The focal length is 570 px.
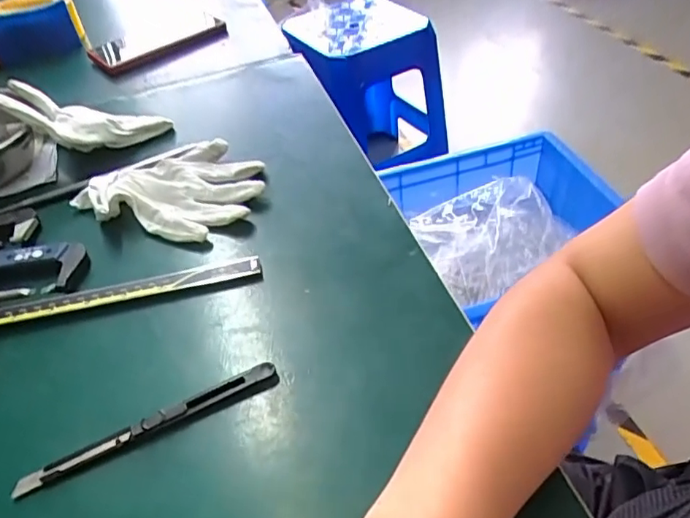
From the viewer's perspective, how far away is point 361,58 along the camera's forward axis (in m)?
1.07

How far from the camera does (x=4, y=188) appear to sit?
19.44 inches

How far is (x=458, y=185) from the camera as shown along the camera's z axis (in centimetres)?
87.8

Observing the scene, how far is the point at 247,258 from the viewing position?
40.5cm

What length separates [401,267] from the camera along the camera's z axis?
0.39m

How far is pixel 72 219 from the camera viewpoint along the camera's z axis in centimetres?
46.6

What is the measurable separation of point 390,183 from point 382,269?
441 millimetres

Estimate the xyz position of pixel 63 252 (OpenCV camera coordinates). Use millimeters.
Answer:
(-210, -5, 422)

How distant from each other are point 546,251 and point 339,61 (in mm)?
580

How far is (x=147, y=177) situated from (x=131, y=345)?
162mm

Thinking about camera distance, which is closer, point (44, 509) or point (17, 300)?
point (44, 509)

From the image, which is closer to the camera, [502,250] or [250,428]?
[250,428]

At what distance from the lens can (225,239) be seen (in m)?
0.43

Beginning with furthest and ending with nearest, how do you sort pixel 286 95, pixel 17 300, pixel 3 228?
pixel 286 95, pixel 3 228, pixel 17 300

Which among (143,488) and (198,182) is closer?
(143,488)

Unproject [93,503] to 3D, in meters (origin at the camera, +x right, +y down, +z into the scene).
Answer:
(-0.134, 0.130, 0.302)

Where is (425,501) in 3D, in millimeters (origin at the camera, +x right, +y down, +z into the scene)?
(31, 94, 221)

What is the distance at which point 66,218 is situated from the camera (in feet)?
1.53

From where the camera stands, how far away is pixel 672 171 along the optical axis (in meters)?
0.27

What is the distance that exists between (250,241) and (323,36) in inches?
27.87

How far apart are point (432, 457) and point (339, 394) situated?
9.4 cm

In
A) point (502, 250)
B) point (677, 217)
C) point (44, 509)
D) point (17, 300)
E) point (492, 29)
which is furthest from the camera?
point (492, 29)

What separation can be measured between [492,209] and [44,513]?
616 millimetres
